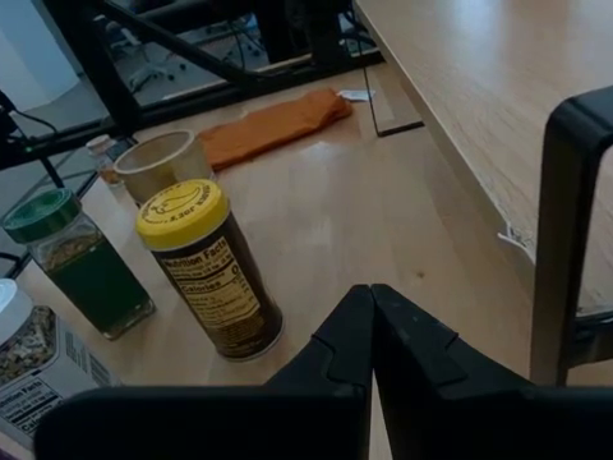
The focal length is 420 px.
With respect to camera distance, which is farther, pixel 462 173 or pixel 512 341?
pixel 512 341

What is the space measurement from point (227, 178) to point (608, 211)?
17.22 inches

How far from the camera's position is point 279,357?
0.861ft

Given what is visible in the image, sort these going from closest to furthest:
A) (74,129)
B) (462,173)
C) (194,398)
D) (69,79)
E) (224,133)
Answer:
1. (194,398)
2. (462,173)
3. (224,133)
4. (74,129)
5. (69,79)

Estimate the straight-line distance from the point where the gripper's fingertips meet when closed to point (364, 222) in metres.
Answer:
0.240

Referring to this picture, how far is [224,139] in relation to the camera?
55.4cm

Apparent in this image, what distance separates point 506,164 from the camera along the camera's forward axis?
103mm

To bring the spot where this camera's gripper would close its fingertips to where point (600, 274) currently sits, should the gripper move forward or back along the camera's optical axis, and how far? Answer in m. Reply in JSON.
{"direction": "back", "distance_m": 0.039}

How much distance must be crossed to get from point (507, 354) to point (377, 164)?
243 millimetres

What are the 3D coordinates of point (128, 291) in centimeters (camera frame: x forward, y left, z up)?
(31.4, 13.1, -4.6)

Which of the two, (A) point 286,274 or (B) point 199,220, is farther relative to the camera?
(A) point 286,274

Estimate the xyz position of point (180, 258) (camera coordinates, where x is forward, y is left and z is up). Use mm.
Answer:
(220, 65, -15)

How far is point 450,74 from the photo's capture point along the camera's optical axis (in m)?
0.162

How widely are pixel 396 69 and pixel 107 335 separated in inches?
10.90

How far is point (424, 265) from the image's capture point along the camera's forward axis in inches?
11.27

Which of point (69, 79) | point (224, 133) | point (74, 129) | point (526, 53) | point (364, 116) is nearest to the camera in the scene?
point (526, 53)

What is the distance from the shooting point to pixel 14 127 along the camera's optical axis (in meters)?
0.772

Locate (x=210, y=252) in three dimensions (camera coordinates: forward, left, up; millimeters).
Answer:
(222, 50, -12)

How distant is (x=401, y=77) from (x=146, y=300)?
254 millimetres

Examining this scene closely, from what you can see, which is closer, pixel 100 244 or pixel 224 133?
pixel 100 244

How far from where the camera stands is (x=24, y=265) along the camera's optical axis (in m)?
0.459

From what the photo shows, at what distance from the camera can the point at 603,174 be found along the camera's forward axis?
0.289ft

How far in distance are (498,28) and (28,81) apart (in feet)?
15.233

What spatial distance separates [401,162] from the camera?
0.404 m

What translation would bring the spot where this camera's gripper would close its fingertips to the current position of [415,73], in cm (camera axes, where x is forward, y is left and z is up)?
(6.6, -2.9, 8.6)

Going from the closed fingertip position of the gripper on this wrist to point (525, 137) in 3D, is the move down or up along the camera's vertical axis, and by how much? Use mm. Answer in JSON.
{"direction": "up", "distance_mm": 45}

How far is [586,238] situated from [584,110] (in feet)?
0.057
